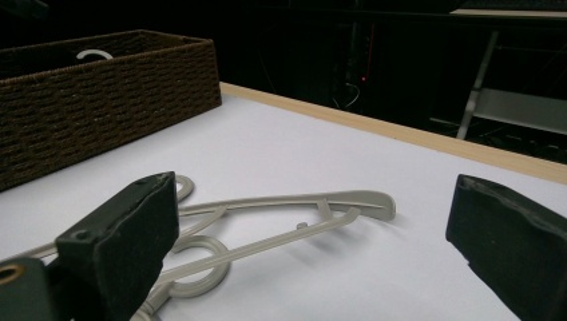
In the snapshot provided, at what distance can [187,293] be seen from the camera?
8.92 inches

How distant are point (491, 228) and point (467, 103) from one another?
1.685 metres

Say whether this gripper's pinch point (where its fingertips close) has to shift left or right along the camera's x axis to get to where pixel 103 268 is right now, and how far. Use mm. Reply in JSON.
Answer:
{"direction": "left", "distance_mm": 45}

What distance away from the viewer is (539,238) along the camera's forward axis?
6.2cm

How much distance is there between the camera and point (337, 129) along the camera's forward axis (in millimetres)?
467

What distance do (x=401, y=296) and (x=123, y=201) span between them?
22.2 centimetres

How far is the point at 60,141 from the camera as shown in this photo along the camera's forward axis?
38.1cm

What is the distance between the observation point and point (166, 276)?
0.753 ft

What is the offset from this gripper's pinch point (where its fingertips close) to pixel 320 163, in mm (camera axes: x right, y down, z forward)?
(40, -2, 273)

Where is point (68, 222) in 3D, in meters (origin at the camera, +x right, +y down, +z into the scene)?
(-0.230, 0.067, 0.310)

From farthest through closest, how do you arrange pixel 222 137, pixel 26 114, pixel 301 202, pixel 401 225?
pixel 222 137 → pixel 26 114 → pixel 301 202 → pixel 401 225

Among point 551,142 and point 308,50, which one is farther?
point 551,142

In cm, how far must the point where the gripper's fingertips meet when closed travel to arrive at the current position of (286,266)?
16.3

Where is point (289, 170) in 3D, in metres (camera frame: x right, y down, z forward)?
(0.008, 0.013, 0.375)

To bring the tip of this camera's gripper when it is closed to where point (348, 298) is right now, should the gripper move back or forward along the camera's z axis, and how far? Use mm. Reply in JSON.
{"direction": "forward", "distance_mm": 111}

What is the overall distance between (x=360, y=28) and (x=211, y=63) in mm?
1465

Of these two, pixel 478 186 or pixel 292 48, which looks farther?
pixel 292 48

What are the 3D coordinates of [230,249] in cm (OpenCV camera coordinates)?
(-4.9, 8.3, 27.0)

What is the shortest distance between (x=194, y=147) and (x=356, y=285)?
30.5cm

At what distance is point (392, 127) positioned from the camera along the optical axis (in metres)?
0.504

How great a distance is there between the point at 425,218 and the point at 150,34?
64.7 cm

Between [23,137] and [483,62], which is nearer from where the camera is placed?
[23,137]

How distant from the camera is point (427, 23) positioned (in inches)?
37.55

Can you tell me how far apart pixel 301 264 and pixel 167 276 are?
0.360 ft

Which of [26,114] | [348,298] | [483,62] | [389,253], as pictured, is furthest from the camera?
[483,62]

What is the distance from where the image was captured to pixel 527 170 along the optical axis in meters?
0.378

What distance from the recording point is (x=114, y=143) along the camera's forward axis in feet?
1.427
